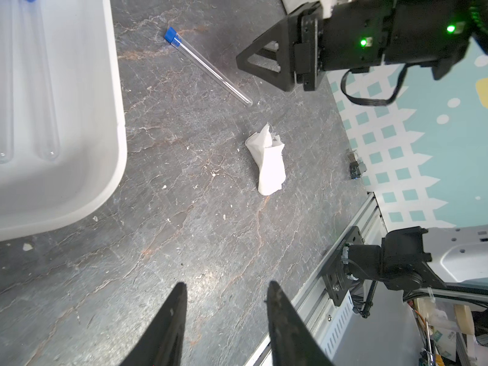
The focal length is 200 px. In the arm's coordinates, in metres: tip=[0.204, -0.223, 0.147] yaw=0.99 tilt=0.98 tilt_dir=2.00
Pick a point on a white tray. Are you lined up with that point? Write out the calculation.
White tray: at (28, 196)
Where the gripper would land if lowered straight down: (137, 270)
Offset right in the picture ≈ -0.089 m
Offset up in the picture ≈ 0.054 m
Picture right, in the arm's axes = (cos(yaw), sin(yaw)) = (cos(0.99), sin(0.99)) = (0.549, 0.836)
Picture up, in the arm's axes = (-sin(yaw), cos(yaw)) = (-0.836, 0.549)
Move = offset right · picture right + offset up · picture up = -0.089 · (0.549, 0.836) + 0.054 · (-0.836, 0.549) = (-0.094, -0.045) m
Goal = tip + move = (0.204, -0.223) + (-0.094, -0.045) = (0.110, -0.268) m
Length of the move = √((-0.094)² + (-0.045)²) = 0.104 m
Lined up (within 0.02 m)? 0.104 ≥ 0.02, so no
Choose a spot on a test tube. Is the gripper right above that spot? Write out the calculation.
Test tube: at (172, 37)
Where the gripper would land if lowered straight down: (137, 270)
Offset right in the picture ≈ 0.008 m
Offset up in the picture ≈ 0.272 m
Picture right, in the arm's axes = (cos(yaw), sin(yaw)) = (cos(0.99), sin(0.99)) = (0.549, 0.836)
Picture up, in the arm's axes = (-sin(yaw), cos(yaw)) = (-0.836, 0.549)
Move = offset right · picture right + offset up · picture up = 0.008 · (0.549, 0.836) + 0.272 · (-0.836, 0.549) = (-0.223, 0.156) m
Goal = tip + move = (0.204, -0.223) + (-0.223, 0.156) = (-0.019, -0.067) m
Length of the move = √((-0.223)² + 0.156²) = 0.272 m
Lined up (within 0.02 m)? 0.272 ≥ 0.02, so no
